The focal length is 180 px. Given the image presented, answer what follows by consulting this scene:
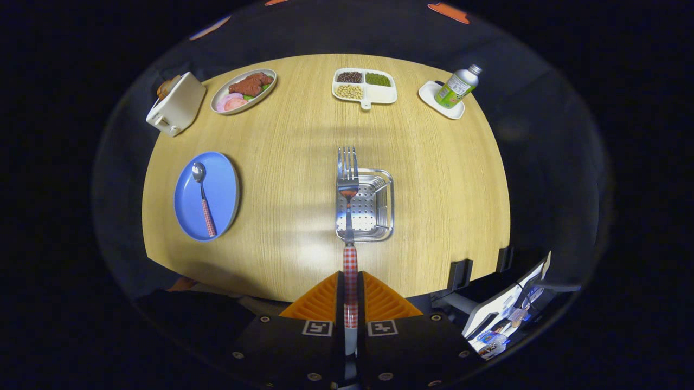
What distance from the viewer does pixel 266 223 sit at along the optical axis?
0.296m

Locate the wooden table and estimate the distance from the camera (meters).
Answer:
(434, 179), 0.321 meters

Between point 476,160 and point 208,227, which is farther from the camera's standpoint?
point 476,160

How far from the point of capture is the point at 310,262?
0.952 ft

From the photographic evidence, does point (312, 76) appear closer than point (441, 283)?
No

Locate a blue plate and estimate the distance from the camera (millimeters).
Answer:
(219, 208), 286 millimeters

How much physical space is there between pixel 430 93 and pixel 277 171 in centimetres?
44.3

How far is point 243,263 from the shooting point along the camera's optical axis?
0.283 m

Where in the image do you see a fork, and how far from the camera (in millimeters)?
(348, 193), 181 millimeters

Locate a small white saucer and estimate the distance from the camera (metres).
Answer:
[429,93], 0.355 metres

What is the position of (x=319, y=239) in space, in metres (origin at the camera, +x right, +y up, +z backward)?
(-0.055, -0.073, -0.296)

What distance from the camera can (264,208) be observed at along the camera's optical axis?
0.984ft

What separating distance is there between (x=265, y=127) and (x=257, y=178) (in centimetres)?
13.7

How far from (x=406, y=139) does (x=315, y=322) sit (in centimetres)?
36.5

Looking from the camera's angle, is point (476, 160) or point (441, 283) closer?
point (441, 283)

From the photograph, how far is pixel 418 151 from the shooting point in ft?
1.077

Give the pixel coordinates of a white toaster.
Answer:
[176,104]

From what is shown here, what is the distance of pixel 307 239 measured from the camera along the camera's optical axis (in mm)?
295

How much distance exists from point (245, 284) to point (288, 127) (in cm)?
38.4

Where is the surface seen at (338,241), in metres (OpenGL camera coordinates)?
(-0.024, -0.078, -0.297)

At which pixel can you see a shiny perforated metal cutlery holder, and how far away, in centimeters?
(374, 208), 30.2 centimeters

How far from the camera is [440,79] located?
0.386 m

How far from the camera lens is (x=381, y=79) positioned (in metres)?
0.342
